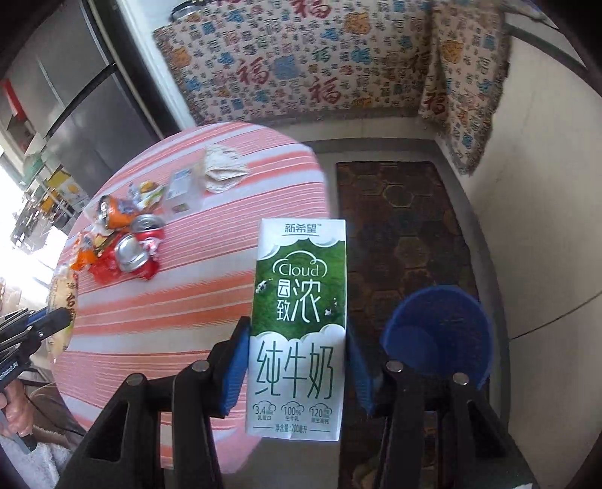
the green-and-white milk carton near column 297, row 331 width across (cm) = 4.6
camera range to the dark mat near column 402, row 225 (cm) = 74.7
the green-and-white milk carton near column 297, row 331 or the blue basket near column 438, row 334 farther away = blue basket
